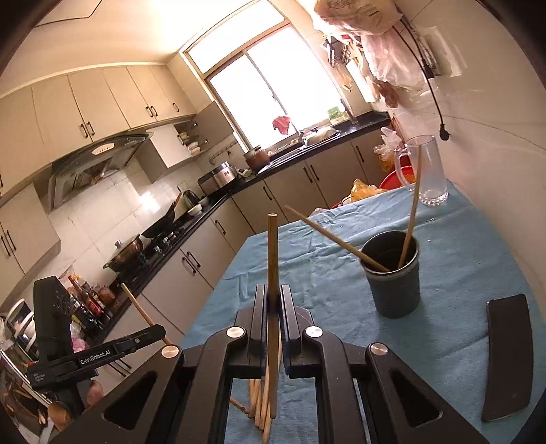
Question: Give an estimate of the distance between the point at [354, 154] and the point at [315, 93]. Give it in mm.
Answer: 855

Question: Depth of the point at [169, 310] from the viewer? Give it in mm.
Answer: 1024

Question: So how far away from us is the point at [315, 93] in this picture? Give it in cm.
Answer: 161.3

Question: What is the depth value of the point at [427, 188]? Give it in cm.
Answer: 37.2

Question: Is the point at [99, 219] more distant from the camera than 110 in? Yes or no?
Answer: No.

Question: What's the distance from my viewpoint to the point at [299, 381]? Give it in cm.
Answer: 24.3

